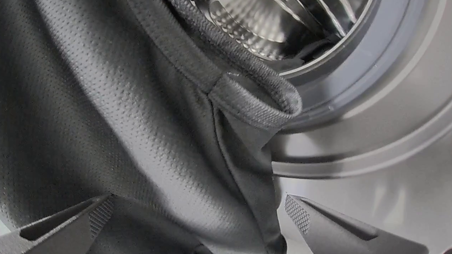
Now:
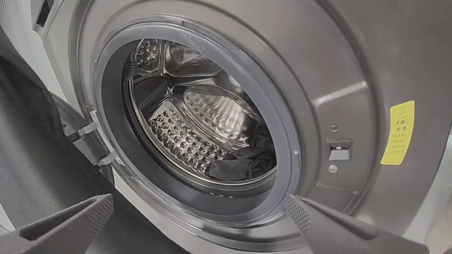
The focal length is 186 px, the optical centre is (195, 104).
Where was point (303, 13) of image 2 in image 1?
out of view
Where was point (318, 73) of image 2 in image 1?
out of view
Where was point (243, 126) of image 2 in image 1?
[283, 39]
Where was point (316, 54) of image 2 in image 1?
out of view
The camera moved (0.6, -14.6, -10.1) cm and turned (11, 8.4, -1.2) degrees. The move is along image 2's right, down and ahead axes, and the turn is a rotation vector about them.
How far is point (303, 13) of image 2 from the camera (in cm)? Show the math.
Match in image 1: out of view, so can't triangulate
Estimated depth ≈ 10.4 cm
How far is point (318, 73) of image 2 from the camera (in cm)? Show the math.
Match in image 1: out of view, so can't triangulate
Estimated depth ≈ 11.7 cm
